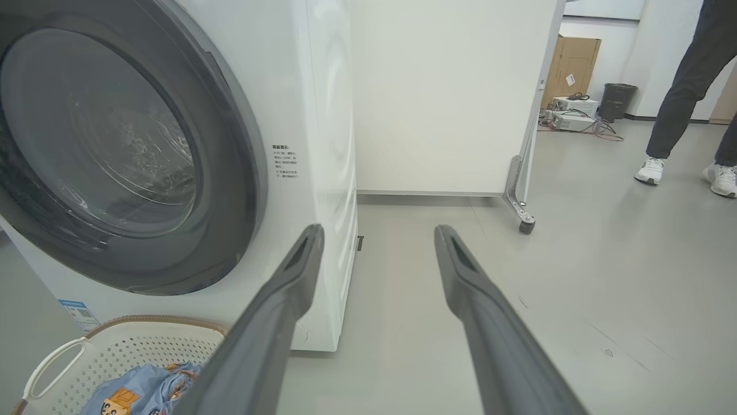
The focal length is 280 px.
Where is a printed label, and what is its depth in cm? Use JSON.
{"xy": [285, 156], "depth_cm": 36.0}
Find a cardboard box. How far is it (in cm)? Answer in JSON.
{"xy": [577, 49], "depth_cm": 238.8}
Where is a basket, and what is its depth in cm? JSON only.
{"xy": [159, 340], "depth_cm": 53.6}
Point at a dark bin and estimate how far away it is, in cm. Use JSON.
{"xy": [618, 91], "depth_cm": 227.3}
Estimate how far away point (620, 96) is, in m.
2.26
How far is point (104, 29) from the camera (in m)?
0.28
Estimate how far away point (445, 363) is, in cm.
58.6
